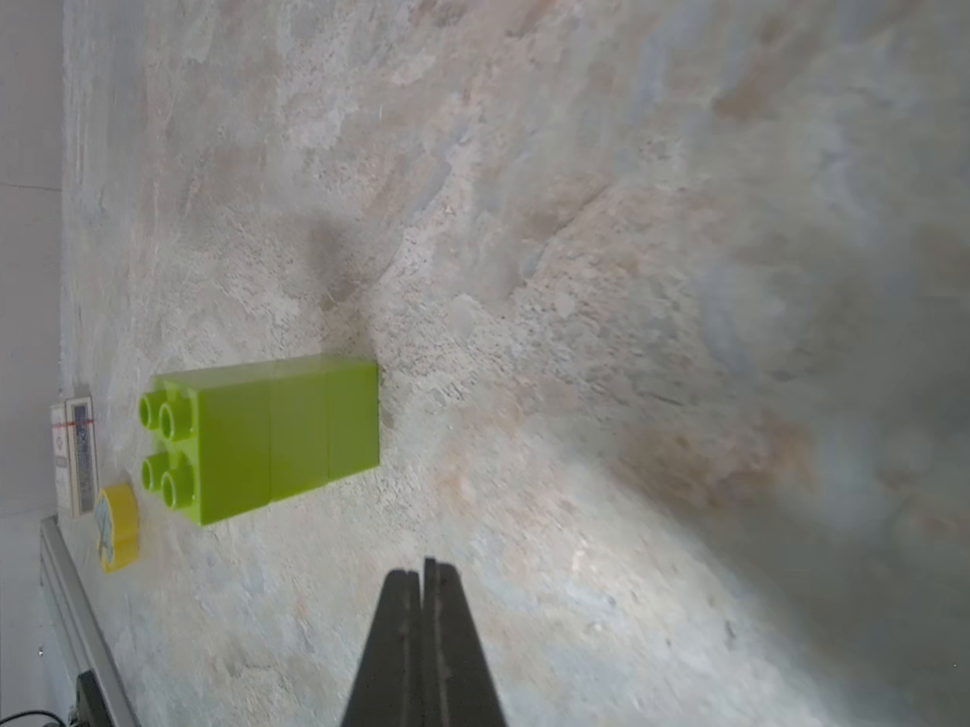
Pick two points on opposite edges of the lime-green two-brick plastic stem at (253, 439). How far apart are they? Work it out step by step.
Real size ≈ 6.3 cm
Edge pixels: (154, 452), (378, 425)
Size in pixels = sqrt((378 - 154)^2 + (452 - 425)^2) = 226 px
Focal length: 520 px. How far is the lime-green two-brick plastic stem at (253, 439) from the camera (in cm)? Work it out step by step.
Depth = focal length * real size / size in pixels = 520 * 6.3 / 226 = 14.5 cm
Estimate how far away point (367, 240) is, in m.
0.17
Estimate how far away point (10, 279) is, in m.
0.54
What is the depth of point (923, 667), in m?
0.08
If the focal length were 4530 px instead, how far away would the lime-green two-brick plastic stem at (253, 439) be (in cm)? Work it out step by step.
Depth = focal length * real size / size in pixels = 4530 * 6.3 / 226 = 126.3 cm
